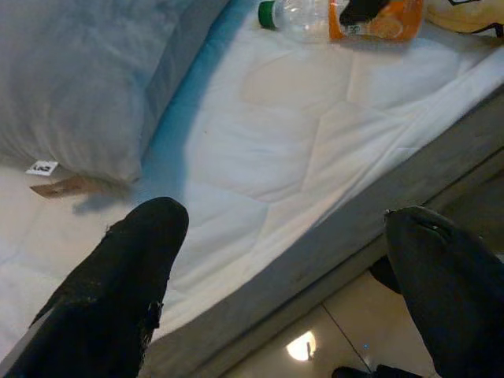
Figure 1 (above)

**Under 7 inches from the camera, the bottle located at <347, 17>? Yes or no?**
no

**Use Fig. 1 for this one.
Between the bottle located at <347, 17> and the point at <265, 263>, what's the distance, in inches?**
11.1 inches

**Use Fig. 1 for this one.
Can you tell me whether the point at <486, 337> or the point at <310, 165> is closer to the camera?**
the point at <486, 337>

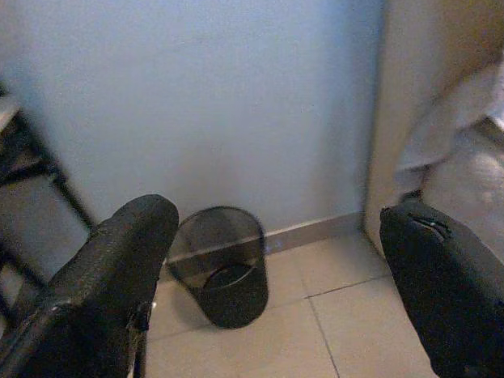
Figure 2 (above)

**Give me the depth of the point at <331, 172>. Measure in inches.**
35.9 inches

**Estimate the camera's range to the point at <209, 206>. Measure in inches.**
35.0 inches

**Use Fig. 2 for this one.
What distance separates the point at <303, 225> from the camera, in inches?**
38.9 inches

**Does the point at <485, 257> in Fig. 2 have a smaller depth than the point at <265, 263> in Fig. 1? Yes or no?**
yes

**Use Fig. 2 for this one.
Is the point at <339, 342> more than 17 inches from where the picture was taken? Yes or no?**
yes

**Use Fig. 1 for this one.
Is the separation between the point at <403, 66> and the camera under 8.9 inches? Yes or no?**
no

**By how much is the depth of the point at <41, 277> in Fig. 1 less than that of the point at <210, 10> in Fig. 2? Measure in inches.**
11.5 inches

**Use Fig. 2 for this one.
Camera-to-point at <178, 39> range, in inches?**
24.9 inches

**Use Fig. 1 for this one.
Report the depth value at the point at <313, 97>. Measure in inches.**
13.8 inches

